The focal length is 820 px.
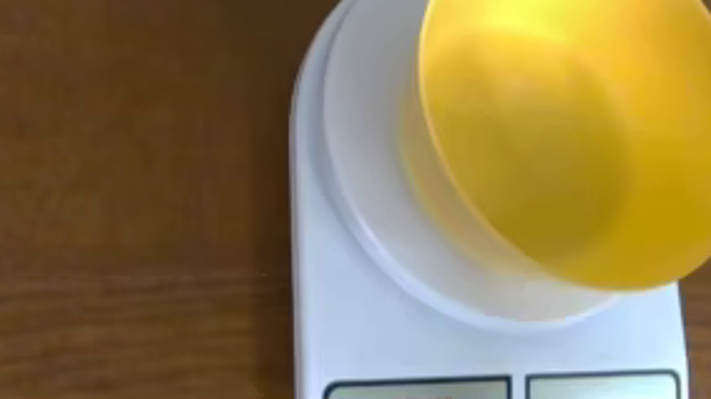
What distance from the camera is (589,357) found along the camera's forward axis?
0.290 metres

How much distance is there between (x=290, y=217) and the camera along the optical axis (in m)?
0.293

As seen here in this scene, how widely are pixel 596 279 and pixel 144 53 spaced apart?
0.565 feet

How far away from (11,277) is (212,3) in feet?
0.395

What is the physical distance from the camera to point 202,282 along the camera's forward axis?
0.277 metres

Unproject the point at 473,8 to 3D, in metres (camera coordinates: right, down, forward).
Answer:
(0.039, -0.062, 0.268)

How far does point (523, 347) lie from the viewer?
28.2 cm

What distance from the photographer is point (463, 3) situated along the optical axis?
10.25 inches

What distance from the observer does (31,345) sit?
25.5cm

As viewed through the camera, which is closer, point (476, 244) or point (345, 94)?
point (476, 244)

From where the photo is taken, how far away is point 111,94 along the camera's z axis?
11.23 inches

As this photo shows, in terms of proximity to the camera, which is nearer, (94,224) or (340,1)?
(94,224)

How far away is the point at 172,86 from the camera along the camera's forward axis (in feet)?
0.961

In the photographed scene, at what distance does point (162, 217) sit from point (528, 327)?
5.13 inches

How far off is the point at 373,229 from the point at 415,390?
55 mm

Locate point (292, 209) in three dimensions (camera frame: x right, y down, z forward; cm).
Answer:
(-2.1, 0.4, 27.6)

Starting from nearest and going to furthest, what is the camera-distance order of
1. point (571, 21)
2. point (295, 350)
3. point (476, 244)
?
1. point (476, 244)
2. point (295, 350)
3. point (571, 21)

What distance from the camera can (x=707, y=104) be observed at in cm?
27.2

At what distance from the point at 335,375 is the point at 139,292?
0.070 metres

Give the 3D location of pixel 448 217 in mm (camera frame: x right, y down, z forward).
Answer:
(28, 5, 241)

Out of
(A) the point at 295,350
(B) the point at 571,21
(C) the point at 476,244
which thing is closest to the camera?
(C) the point at 476,244

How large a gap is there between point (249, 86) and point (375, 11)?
0.177ft

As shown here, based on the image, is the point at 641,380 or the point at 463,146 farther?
the point at 641,380
